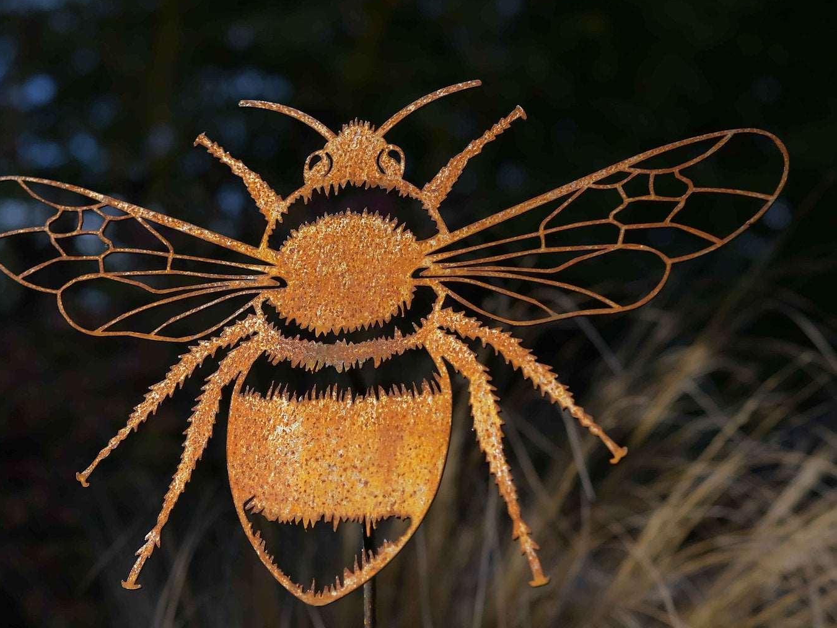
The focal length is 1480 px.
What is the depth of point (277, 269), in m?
0.622
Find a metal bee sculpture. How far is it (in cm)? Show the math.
Position in the image: (361, 315)
Edges: (77, 327), (774, 198)
Apparent span = √((774 − 77)² + (327 − 198)²) = 709 px
Physical span ≈ 29.7 cm
Depth = focal length × physical span / apparent span = 1480 × 29.7 / 709 = 62.0 cm
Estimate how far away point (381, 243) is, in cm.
61.2
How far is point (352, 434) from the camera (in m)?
0.606
